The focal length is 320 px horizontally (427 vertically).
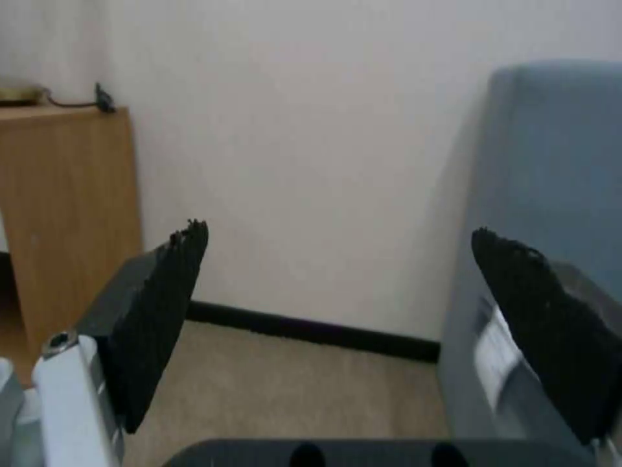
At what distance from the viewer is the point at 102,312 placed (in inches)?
3.02

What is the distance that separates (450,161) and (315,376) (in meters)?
0.509

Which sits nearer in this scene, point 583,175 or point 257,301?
point 583,175

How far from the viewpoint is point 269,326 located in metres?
0.896

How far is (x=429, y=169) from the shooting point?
2.470 ft

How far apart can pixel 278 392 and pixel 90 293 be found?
1.483 feet

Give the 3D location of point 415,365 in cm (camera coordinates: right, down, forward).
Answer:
(28.0, 26.8, 86.3)

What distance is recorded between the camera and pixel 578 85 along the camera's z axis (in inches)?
21.81

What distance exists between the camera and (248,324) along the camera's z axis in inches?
35.51

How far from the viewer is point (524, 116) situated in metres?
0.574

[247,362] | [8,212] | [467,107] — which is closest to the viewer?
[8,212]

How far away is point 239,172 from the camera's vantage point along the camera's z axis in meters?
0.811

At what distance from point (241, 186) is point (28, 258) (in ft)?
1.409

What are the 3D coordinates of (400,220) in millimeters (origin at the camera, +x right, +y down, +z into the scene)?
(218, -25, 790)

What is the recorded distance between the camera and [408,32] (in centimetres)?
69.2

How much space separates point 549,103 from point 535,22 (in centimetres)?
18.4

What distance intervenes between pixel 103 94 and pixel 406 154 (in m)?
0.745

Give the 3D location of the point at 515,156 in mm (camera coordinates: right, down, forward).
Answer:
(375, -108, 585)

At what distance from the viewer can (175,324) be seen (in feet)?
0.316

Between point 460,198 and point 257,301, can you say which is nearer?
point 460,198

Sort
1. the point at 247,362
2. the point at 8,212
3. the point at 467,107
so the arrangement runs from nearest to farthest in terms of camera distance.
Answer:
the point at 8,212 → the point at 467,107 → the point at 247,362

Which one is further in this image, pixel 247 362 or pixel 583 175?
pixel 247 362

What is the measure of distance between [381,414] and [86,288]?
2.257 ft
